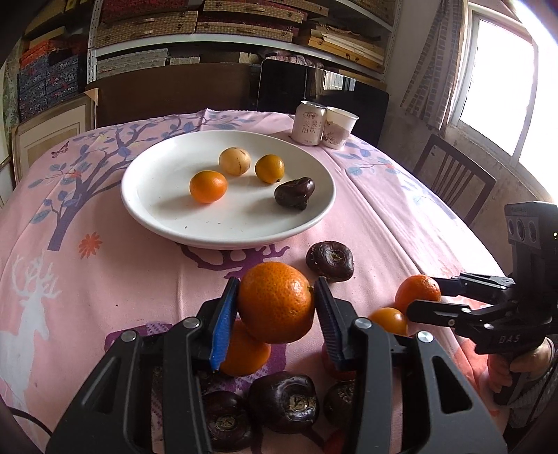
### Any idea how wide the lone dark fruit is?
4.2 centimeters

### For my depth test, please say which of the drink can and the lone dark fruit is the farther object.
the drink can

